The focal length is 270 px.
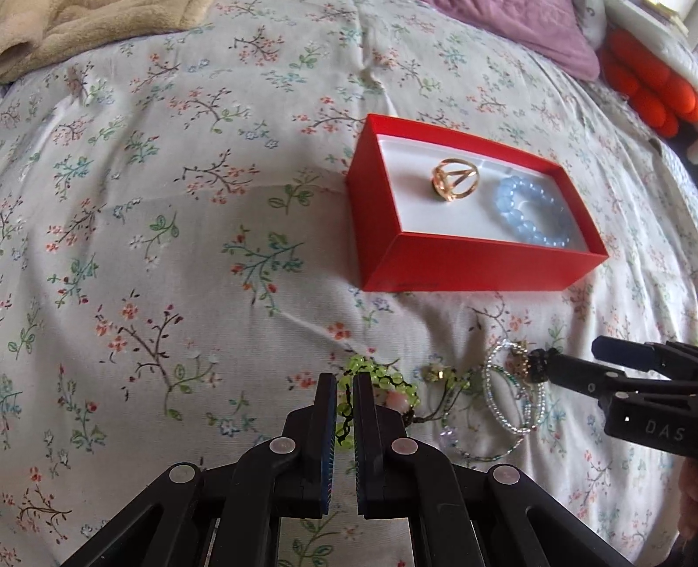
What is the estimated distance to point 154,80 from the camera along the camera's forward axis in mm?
248

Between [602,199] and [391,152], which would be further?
[602,199]

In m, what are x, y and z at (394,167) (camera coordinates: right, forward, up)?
(0.027, 0.183, 0.070)

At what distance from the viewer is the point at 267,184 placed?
0.649ft

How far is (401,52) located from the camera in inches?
11.67

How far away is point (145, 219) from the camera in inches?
6.95

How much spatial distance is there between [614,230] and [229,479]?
1.405 ft

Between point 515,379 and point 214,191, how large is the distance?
0.229 meters

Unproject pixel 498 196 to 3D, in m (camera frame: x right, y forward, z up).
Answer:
(0.103, 0.200, 0.060)

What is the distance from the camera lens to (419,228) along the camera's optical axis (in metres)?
0.171

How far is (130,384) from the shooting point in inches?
5.24

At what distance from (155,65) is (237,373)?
0.344 metres

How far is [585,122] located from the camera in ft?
1.173

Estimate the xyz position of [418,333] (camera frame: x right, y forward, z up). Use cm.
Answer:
(4.0, 18.3, -2.9)

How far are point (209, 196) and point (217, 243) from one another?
0.035 metres

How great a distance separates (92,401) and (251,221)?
0.142 metres

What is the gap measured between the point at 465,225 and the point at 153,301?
18.6cm

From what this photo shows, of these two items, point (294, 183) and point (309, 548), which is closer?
point (309, 548)

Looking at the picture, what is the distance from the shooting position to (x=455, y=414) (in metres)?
0.167

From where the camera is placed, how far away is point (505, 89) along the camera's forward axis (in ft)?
1.093

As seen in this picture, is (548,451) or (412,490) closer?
(412,490)

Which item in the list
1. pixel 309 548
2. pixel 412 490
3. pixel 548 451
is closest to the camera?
pixel 412 490

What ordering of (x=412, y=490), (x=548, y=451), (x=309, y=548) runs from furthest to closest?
(x=548, y=451)
(x=309, y=548)
(x=412, y=490)
